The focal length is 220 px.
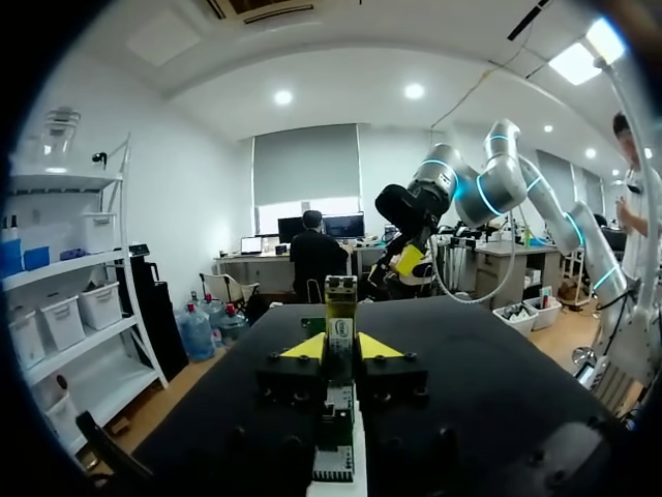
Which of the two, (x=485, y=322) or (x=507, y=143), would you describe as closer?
(x=507, y=143)

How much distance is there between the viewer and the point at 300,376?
0.225 ft

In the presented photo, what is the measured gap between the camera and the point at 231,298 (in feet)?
6.25

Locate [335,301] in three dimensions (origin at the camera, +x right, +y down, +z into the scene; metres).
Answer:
(-0.003, 0.025, 0.109)

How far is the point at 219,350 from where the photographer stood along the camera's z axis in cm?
154.7

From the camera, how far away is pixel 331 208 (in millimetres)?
3032

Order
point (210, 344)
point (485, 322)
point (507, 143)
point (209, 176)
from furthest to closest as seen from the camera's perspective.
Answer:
point (209, 176)
point (210, 344)
point (485, 322)
point (507, 143)

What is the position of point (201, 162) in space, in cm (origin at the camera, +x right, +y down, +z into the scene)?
(-171.3, -111.5, 209.3)

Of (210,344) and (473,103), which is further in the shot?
(473,103)

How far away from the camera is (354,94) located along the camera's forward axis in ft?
6.61

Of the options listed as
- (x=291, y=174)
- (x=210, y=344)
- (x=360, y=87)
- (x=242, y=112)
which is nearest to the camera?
(x=210, y=344)

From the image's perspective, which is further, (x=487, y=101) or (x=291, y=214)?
(x=291, y=214)

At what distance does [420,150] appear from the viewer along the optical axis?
111.71 inches

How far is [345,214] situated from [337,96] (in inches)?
59.43

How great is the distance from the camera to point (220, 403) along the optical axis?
0.814 ft

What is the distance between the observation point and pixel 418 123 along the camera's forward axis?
8.961 ft

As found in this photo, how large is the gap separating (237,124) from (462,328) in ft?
10.52

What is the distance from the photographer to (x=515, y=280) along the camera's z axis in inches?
60.96

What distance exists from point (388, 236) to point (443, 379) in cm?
262.9

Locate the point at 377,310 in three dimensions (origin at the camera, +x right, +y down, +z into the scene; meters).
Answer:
(0.110, 0.174, 0.643)

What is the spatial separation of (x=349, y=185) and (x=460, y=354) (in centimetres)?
283.1

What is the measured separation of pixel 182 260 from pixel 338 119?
8.751 ft

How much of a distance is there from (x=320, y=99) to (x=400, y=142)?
136.3 cm
